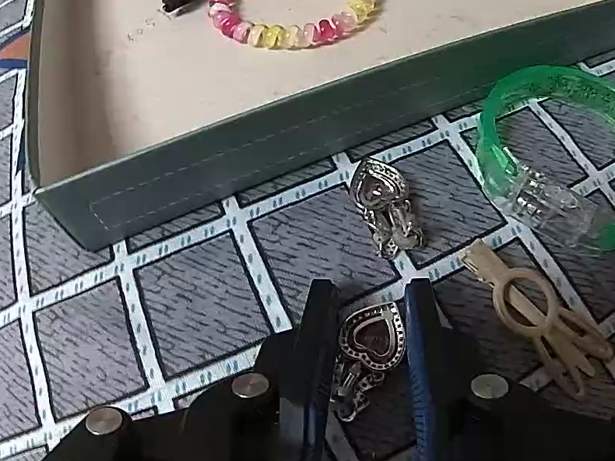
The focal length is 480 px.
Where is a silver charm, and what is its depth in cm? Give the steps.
Position in the image: (385, 203)
Edge pixels: (362, 216), (408, 194)
Size in the image = √((408 − 362)² + (216 − 194)²) = 51 px
Real size ≈ 1.6 cm
Distance from the camera = focal length × real size / size in the image = 480 × 1.6 / 51 = 15.1 cm
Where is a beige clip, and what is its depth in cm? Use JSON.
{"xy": [537, 324], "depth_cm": 12.6}
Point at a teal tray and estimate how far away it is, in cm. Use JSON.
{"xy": [368, 114], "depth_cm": 15.1}
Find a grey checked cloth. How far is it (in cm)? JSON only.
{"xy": [54, 338], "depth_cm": 11.6}
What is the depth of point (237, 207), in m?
0.15
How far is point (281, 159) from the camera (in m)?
0.15
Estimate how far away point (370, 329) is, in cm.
12.5
